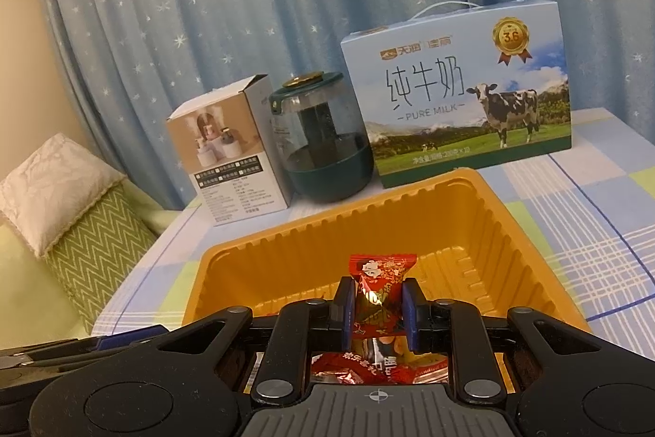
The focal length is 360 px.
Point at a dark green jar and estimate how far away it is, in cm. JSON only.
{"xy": [319, 131], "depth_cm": 43.3}
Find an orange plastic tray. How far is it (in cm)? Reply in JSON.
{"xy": [474, 253], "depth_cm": 30.0}
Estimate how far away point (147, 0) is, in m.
0.742
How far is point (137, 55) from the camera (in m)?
0.879
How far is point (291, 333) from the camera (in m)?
0.076
